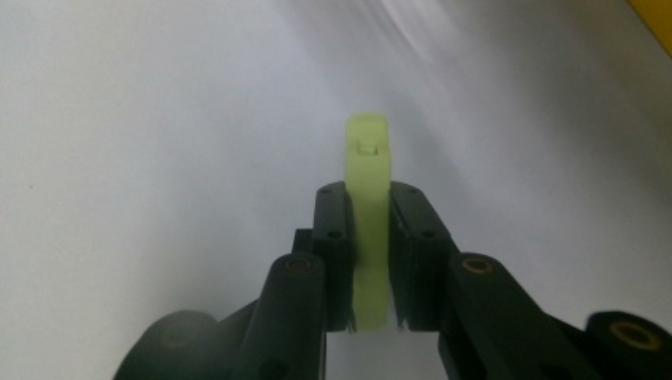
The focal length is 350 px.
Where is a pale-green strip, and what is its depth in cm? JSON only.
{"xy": [366, 157], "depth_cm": 8.3}
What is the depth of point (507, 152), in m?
0.126
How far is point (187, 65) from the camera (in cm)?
15.0
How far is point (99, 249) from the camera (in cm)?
14.9
